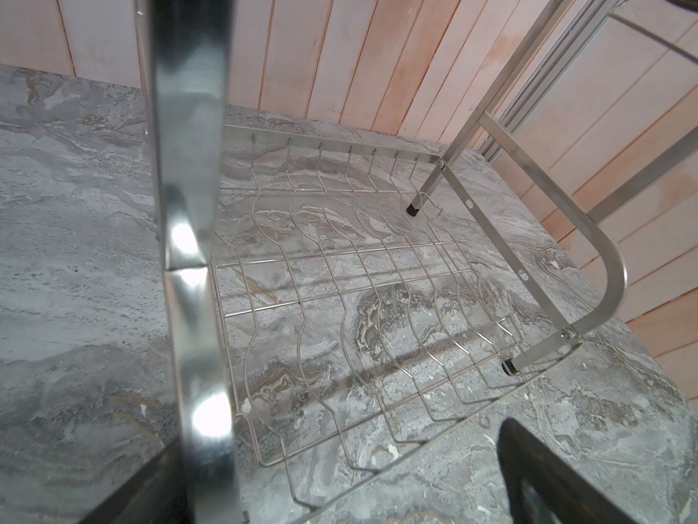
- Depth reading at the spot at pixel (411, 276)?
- 35.3 centimetres
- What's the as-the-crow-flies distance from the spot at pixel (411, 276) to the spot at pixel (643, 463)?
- 32.9 centimetres
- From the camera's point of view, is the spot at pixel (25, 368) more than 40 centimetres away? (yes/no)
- No
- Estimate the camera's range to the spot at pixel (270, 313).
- 25.4 centimetres
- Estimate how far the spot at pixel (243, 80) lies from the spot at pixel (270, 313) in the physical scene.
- 33.6 centimetres
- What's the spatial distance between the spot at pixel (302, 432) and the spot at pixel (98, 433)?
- 12.2 centimetres
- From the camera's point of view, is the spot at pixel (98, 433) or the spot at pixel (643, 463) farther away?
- The spot at pixel (643, 463)
